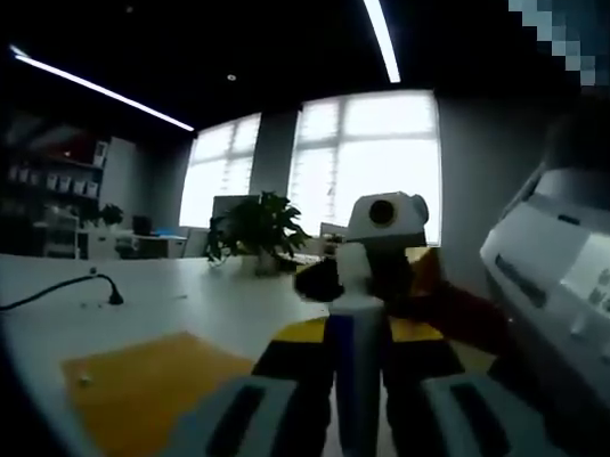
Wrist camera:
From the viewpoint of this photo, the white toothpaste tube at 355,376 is 0.10 m away.
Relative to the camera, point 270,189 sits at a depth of 3.29 m.
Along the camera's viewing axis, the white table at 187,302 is 0.54 m out.
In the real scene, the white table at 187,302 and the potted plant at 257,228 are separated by 0.57 m, point to point.
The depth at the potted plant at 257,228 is 1.07 m.
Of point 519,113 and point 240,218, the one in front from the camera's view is point 240,218.
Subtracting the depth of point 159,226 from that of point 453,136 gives -2.28 m.
